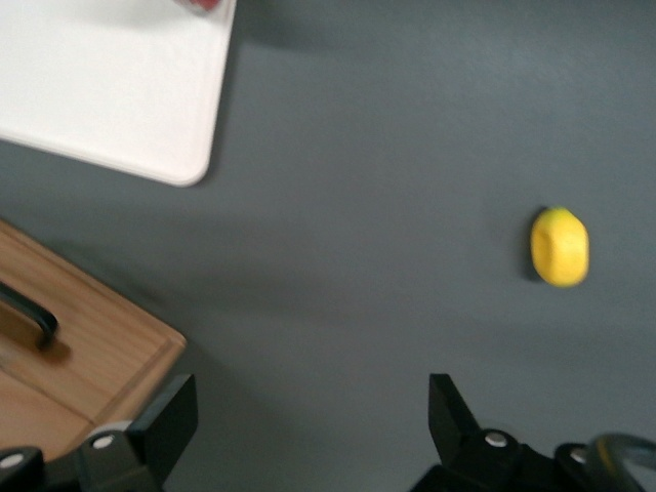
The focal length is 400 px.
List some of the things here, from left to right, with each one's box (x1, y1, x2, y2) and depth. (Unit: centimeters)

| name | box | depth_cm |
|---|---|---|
| white tray | [0, 0, 236, 186] | 41.2 |
| wooden box | [0, 221, 186, 459] | 39.8 |
| yellow lemon | [531, 208, 589, 287] | 39.8 |

